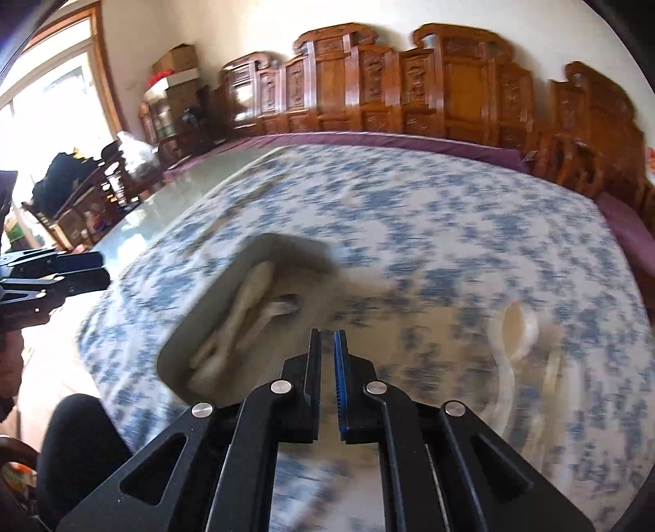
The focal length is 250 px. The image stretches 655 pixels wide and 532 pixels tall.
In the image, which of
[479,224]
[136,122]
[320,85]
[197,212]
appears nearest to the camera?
[479,224]

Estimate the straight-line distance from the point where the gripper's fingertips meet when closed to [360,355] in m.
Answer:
0.113

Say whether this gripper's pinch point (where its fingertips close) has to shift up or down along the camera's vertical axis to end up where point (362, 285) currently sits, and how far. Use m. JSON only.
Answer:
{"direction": "up", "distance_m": 0.026}

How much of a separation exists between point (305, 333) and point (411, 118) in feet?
4.019

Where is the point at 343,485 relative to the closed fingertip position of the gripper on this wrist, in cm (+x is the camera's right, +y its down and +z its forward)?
(1.2, 12.8, 1.8)

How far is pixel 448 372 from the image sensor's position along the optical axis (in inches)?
7.92

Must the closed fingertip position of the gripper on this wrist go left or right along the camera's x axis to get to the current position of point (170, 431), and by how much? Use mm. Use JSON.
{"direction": "left", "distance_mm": 46}

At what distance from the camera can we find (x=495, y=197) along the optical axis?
15.35 inches

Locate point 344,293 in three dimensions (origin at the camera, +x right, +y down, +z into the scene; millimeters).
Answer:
(21, 20, 285)

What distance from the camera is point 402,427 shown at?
0.060 m

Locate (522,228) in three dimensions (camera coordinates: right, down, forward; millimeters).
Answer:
(326, -78, 319)

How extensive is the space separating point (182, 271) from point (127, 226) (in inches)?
17.79

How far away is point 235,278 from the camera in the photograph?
281 millimetres

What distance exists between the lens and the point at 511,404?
0.145 m

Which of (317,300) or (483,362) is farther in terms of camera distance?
(317,300)

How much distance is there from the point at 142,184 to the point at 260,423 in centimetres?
194.6

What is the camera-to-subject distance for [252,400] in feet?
0.231

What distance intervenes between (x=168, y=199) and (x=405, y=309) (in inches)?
28.57

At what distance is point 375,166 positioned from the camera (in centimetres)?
52.6

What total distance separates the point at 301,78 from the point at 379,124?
57.8 centimetres

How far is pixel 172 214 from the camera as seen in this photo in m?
0.543

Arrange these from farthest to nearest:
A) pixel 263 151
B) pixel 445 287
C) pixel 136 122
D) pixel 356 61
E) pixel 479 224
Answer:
1. pixel 136 122
2. pixel 356 61
3. pixel 263 151
4. pixel 479 224
5. pixel 445 287

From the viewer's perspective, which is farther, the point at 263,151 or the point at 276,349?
the point at 263,151

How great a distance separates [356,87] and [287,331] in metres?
1.340

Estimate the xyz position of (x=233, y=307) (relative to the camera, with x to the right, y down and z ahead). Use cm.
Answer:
(-10.9, 3.7, 28.3)

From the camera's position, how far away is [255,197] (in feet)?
1.630

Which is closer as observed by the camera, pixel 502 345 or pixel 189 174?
pixel 502 345
